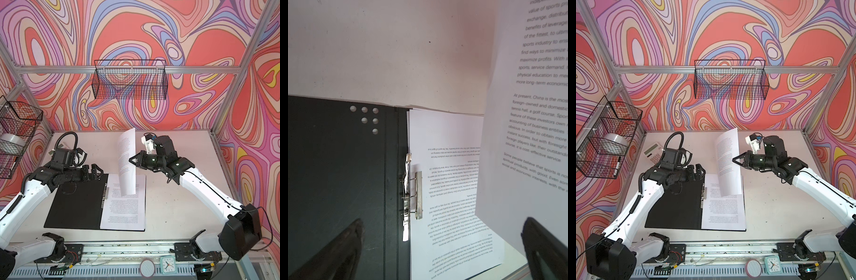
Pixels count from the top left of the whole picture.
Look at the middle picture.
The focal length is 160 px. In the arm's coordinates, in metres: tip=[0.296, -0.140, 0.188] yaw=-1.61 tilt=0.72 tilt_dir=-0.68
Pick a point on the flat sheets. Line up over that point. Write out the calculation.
Flat sheets: at (450, 186)
Where the gripper would land: (388, 183)
Offset right in the image ≈ 0.114 m
Offset up in the image ≈ -0.015 m
Image right, in the arm's axes = (cos(yaw), sin(yaw)) = (cos(-1.61), sin(-1.61)) = (-0.039, -0.999)
Image up, in the arm's axes = (-sin(yaw), cos(yaw)) = (0.999, -0.039)
Move = offset right * image right + offset up * image up = 0.114 * (-0.039, -0.999) + (-0.015) * (0.999, -0.039) = (-0.019, -0.113) m
Target = tip + move = (0.296, -0.140) + (-0.019, -0.113) = (0.277, -0.253) m
Distance to move = sqrt((-0.019)^2 + (-0.113)^2) = 0.115 m
Already lined up (within 0.02 m)? 0.115 >= 0.02, so no
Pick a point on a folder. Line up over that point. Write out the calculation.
Folder: at (300, 171)
Where the gripper would land: (388, 183)
Offset right in the image ≈ -0.107 m
Offset up in the image ≈ 0.023 m
Image right, in the arm's axes = (cos(yaw), sin(yaw)) = (cos(-1.61), sin(-1.61)) = (-0.039, -0.999)
Image up, in the arm's axes = (-sin(yaw), cos(yaw)) = (0.999, -0.039)
Move = offset right * image right + offset up * image up = -0.107 * (-0.039, -0.999) + 0.023 * (0.999, -0.039) = (0.027, 0.106) m
Target = tip + move = (0.296, -0.140) + (0.027, 0.106) = (0.323, -0.034) m
Distance to move = sqrt(0.027^2 + 0.106^2) = 0.109 m
Already lined up (within 0.02 m)? 0.109 >= 0.02, so no
